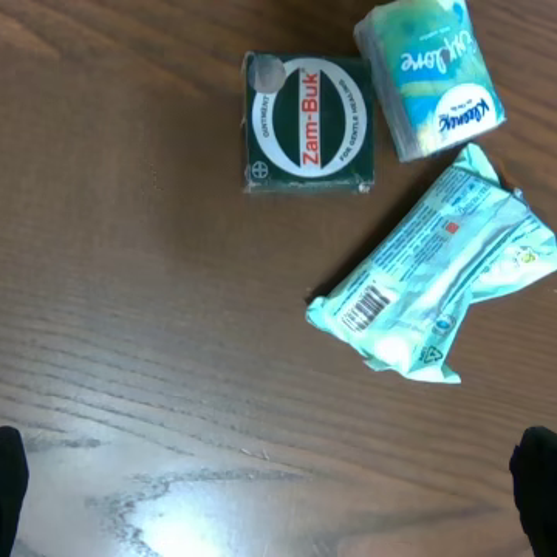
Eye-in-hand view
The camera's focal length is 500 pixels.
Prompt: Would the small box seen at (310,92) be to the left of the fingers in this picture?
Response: Nope.

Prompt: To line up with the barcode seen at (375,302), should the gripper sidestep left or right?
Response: Right.

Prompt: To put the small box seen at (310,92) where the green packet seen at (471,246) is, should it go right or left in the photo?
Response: Right.

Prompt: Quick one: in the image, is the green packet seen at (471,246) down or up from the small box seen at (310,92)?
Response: Down.

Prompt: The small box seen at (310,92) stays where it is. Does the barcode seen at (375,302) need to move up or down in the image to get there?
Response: Up.

